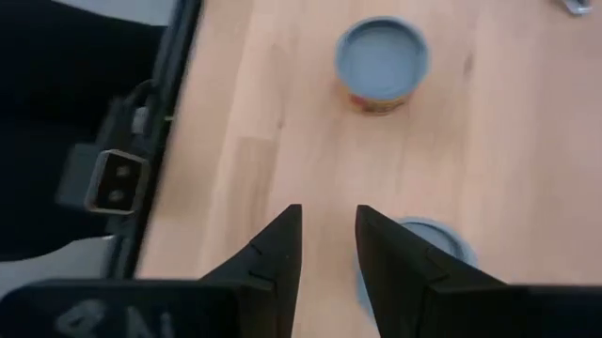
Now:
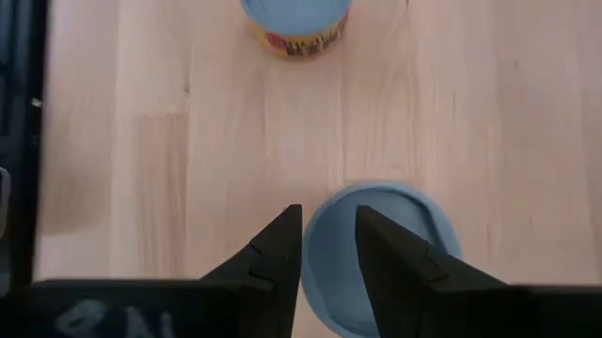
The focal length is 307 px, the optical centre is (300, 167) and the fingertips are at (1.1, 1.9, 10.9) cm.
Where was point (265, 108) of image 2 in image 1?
[339, 149]
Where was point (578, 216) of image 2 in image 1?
out of view
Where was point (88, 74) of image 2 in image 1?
[209, 103]
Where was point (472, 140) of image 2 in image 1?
[508, 196]
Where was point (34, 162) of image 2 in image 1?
[160, 162]
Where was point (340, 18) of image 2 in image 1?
[409, 91]
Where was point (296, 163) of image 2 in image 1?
[358, 195]
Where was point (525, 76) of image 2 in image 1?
[563, 149]
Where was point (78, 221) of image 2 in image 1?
[183, 211]
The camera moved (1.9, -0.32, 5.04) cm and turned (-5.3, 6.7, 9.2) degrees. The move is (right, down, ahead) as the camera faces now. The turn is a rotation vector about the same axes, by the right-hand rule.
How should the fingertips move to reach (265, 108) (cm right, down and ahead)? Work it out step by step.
In image 1: (339, 149)
Lens distortion: small
Without the rotation = (339, 149) rotated by (5.3, -6.7, -9.2) degrees = (298, 117)
Disparity in x = 298 - 265 = 33 px
Pixels from centre = 298 - 300 = -2 px
Depth = (focal length * move right - pixels from centre * move ahead) / disparity = (307 * 1.9 - (-2) * 5.04) / 33 = (583.3 - (-10.08)) / 33 = 593.38 / 33 = 18.0 cm
Right of the camera = (x - centre x) * depth / focal length = (265 - 300) * 18.0 / 307 = -2.1 cm
Down from the camera = (y - centre y) * depth / focal length = (108 - 167) * 18.0 / 307 = -3.5 cm
From the fingertips = (right, down, depth) - fingertips = (-2.1, -3.5, 18.0) - (1.1, 1.9, 10.9) = (-3.2, -5.4, 7.1) cm
Is that point where the fingertips would close? no
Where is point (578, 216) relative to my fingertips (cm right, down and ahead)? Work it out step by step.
In image 1: out of view, so can't triangulate
Depth by eye ~ 17.6 cm
Right of the camera ~ 16.2 cm
Down from the camera ~ 2.9 cm
From the fingertips = (right, down, depth) - fingertips = (16.2, 2.9, 17.6) - (1.1, 1.9, 10.9) = (15.1, 1.0, 6.7) cm
Is that point where the fingertips would close? no
